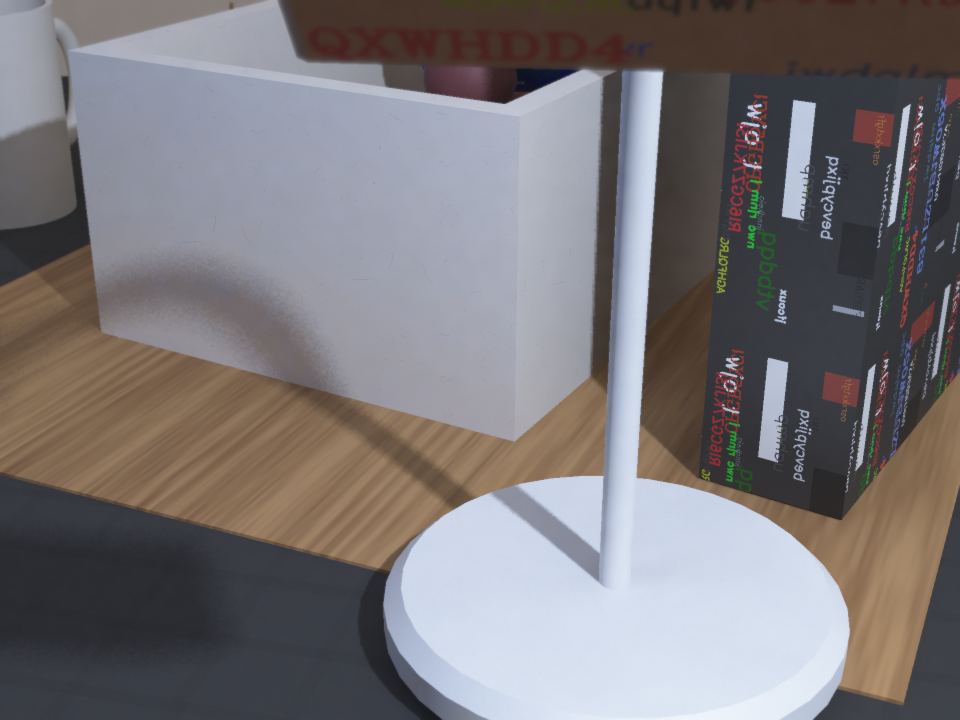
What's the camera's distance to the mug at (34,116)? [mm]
704 mm

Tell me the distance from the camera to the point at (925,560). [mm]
433 mm

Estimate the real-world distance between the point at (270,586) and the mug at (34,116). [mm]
379 mm

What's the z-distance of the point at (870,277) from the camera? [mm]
418 mm

